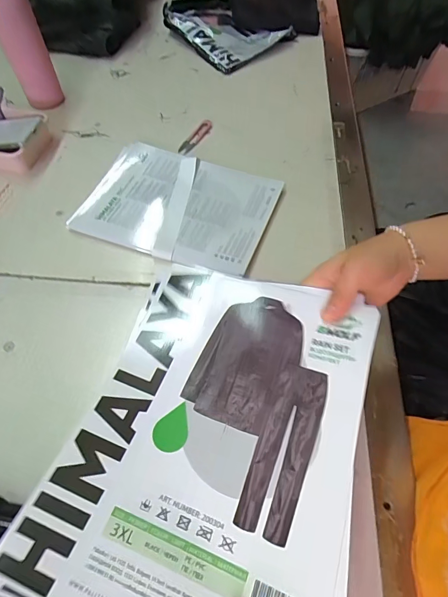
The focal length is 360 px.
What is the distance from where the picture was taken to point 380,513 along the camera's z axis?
38.8 centimetres

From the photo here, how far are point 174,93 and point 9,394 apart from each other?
0.643 m

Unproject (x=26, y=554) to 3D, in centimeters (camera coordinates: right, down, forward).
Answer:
(-13.2, 17.1, 24.4)

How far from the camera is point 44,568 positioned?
0.241m

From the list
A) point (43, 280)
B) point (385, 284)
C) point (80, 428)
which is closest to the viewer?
point (80, 428)

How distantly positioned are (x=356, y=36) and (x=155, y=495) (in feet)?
6.452

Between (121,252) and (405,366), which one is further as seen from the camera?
(405,366)

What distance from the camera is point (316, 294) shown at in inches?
13.62

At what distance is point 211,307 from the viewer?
0.357m

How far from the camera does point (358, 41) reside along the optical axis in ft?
5.351

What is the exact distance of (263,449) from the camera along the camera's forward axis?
0.944 feet

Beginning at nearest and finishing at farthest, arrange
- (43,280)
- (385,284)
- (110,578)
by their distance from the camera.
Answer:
(110,578) < (385,284) < (43,280)

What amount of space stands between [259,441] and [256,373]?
2.21 inches

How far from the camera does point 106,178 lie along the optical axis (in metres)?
0.637

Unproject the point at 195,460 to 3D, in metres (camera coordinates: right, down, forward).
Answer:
(-0.023, 0.129, 0.290)

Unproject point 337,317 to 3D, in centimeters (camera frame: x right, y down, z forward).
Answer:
(10.2, 1.7, 32.7)

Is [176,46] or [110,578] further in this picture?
[176,46]

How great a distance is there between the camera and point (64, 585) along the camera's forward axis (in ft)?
0.777

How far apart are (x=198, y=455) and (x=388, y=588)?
0.244 meters

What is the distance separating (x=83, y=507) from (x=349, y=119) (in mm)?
798

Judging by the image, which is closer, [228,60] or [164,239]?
[164,239]

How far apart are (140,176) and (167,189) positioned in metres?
0.055

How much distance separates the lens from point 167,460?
0.953 ft
